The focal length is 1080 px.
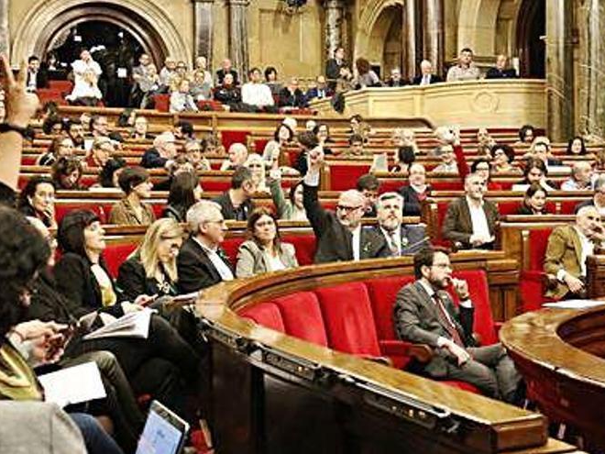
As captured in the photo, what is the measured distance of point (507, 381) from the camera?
447cm

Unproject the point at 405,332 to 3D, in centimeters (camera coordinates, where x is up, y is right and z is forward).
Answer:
(-44, 43, 445)

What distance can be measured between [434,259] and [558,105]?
33.4ft

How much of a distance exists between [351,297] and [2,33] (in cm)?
1554

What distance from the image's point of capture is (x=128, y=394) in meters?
3.40

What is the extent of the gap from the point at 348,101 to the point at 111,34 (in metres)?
6.36

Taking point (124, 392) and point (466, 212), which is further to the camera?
point (466, 212)

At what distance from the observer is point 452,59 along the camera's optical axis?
59.9ft

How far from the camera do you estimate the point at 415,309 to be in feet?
14.8

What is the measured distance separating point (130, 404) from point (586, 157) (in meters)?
8.44

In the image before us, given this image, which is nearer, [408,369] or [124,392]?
[124,392]

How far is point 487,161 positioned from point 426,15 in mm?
8974

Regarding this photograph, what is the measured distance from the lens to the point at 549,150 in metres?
11.1

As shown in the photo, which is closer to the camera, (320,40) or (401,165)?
(401,165)

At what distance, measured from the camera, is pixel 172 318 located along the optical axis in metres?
3.99

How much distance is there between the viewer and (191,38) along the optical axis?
20327 millimetres

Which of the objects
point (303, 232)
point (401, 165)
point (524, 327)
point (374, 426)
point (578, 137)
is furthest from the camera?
point (578, 137)

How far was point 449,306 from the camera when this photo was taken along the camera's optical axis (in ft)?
15.5

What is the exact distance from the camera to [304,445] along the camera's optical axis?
7.76 ft

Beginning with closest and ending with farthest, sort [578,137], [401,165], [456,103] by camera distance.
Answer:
[401,165] < [578,137] < [456,103]

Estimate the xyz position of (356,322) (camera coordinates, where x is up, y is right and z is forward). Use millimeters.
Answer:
(-403, 227, 4542)

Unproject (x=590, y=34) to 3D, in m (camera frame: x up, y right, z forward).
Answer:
(2.43, 3.64, 13.47)

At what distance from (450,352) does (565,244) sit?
221 cm
